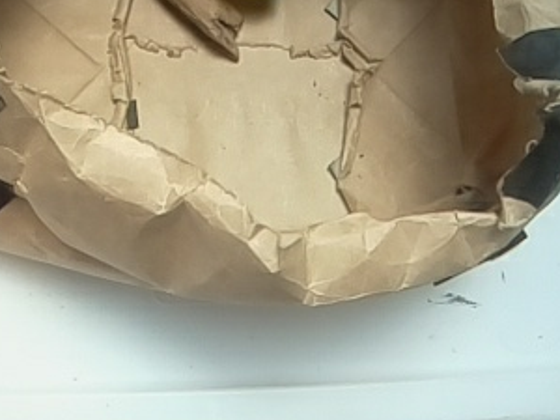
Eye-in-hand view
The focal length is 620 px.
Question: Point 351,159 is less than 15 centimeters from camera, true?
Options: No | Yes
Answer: No

